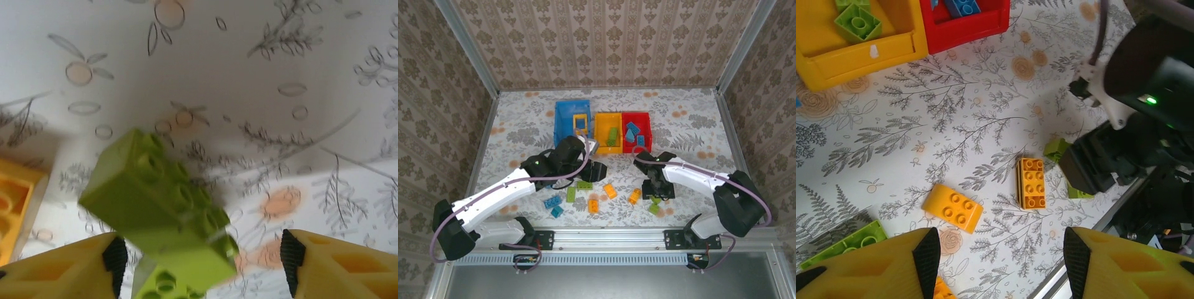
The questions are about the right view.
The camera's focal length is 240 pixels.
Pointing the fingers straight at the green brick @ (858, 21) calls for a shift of 146 millimeters left and 83 millimeters up.
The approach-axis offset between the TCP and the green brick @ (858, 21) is 211 millimeters.
